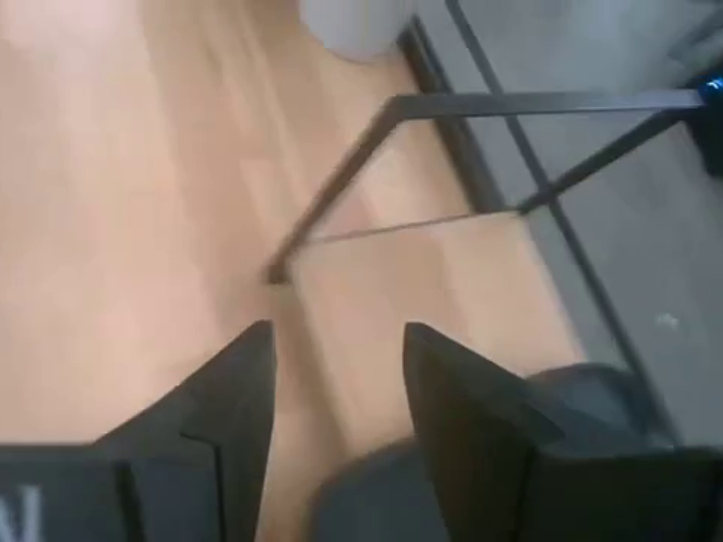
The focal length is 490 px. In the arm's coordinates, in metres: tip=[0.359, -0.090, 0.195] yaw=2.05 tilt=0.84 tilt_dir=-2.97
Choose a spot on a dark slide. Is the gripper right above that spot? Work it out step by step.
Dark slide: pixel (598, 398)
Spot straight below the gripper: (202, 440)
Error right in the picture ≈ 0.203 m
Error up in the picture ≈ 0.020 m
Picture right, in the arm's axes = (cos(yaw), sin(yaw)) = (cos(2.05), sin(2.05)) = (-0.461, 0.887)
Picture up, in the arm's axes = (-sin(yaw), cos(yaw)) = (-0.887, -0.461)
Move = error right · picture right + error up · picture up = 0.203 · (-0.461, 0.887) + 0.020 · (-0.887, -0.461) = (-0.111, 0.171) m
Goal = tip + move = (0.359, -0.090) + (-0.111, 0.171) = (0.248, 0.081) m
Length of the move = √((-0.111)² + 0.171²) = 0.204 m
Lined up (within 0.02 m)? 0.204 ≥ 0.02, so no
